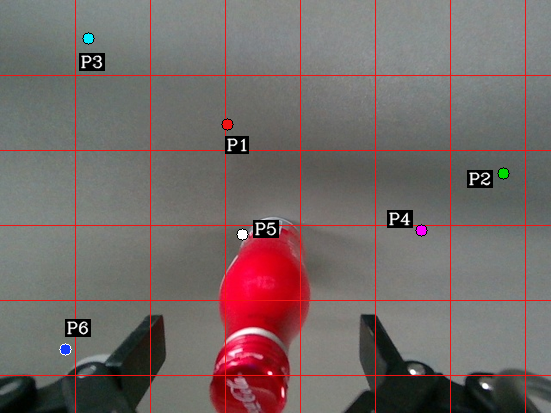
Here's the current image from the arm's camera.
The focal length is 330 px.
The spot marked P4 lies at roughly 285 mm from the camera.
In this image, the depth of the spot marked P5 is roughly 286 mm.
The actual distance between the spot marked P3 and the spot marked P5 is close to 200 mm.
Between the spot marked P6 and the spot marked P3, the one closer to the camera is the spot marked P3.
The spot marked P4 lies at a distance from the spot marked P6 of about 340 mm.
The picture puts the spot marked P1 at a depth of 272 mm.
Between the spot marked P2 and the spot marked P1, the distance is 235 mm.
